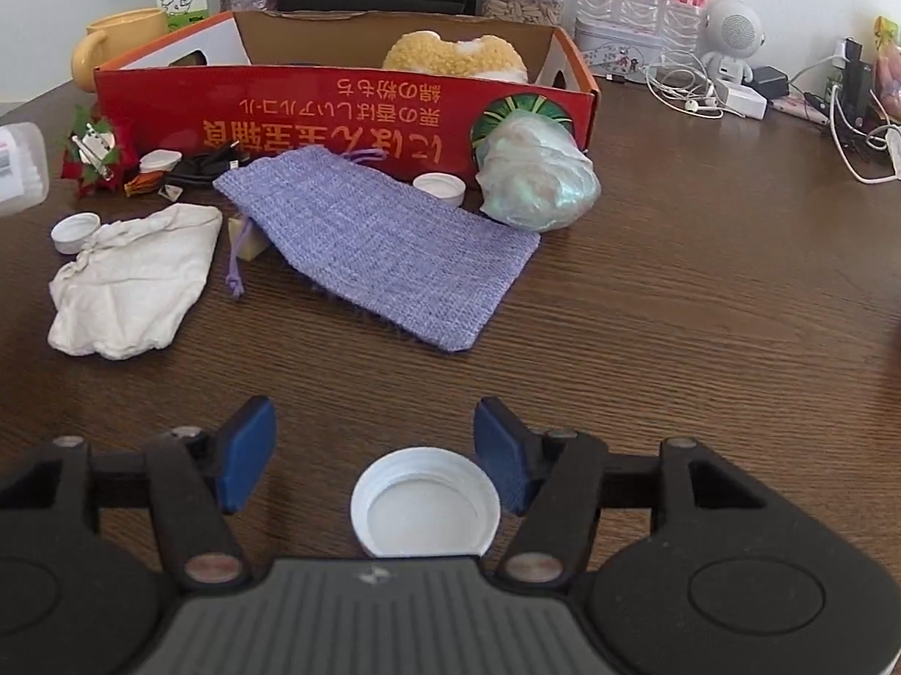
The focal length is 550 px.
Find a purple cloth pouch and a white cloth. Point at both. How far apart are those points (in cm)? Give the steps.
Purple cloth pouch: at (434, 267), depth ≈ 25.1 cm
White cloth: at (124, 297), depth ≈ 22.4 cm
Difference across the image ≈ 13.9 cm
Depth difference = 25.1 − 22.4 = 2.7 cm
Distance = √(difference across the image² + depth difference²) = √(13.9² + 2.7²) = 14.2 cm
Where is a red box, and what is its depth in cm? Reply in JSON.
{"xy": [271, 82], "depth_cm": 30.2}
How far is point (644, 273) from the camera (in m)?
0.257
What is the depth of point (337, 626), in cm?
4.7
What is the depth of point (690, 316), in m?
0.229
